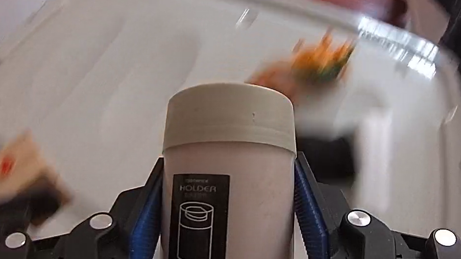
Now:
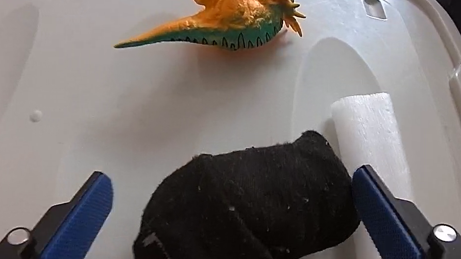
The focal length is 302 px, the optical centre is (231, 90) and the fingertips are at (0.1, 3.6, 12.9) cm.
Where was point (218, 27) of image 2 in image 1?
[304, 71]
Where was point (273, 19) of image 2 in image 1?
[333, 71]
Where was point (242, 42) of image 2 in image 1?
[315, 81]
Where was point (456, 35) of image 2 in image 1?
[458, 93]
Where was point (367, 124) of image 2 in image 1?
[373, 141]
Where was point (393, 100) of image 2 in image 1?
[394, 129]
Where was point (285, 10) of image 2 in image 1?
[341, 67]
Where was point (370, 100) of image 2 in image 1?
[379, 127]
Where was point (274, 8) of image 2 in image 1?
[335, 65]
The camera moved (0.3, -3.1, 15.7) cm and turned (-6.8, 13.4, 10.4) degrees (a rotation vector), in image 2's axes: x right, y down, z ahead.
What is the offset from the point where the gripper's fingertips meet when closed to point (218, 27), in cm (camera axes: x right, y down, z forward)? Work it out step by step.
Match in image 1: (304, 71)
Lens distortion: small
With the camera's turn undone = (304, 71) rotated by (6.8, -13.4, -10.4) degrees = (225, 29)
Shift in x = 225 - 218 = 7 px, too small to triangulate
Estimated depth ≈ 15.7 cm
Right of the camera = (x - centre x) × depth / focal length = (218 - 231) × 15.7 / 302 = -0.7 cm
Down from the camera = (y - centre y) × depth / focal length = (27 - 90) × 15.7 / 302 = -3.3 cm
From the fingertips = (right, down, depth) - fingertips = (-0.7, -3.3, 15.7) - (0.1, 3.6, 12.9) = (-0.8, -6.9, 2.8) cm
Between the fingers? no
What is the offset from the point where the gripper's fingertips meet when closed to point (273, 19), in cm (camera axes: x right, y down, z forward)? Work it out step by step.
Match in image 1: (333, 71)
Lens distortion: too large to triangulate
Estimated depth ≈ 17.3 cm
Right of the camera = (x - centre x) × depth / focal length = (273 - 231) × 17.3 / 302 = 2.4 cm
Down from the camera = (y - centre y) × depth / focal length = (19 - 90) × 17.3 / 302 = -4.1 cm
From the fingertips = (right, down, depth) - fingertips = (2.4, -4.1, 17.3) - (0.1, 3.6, 12.9) = (2.3, -7.7, 4.4) cm
Between the fingers? no
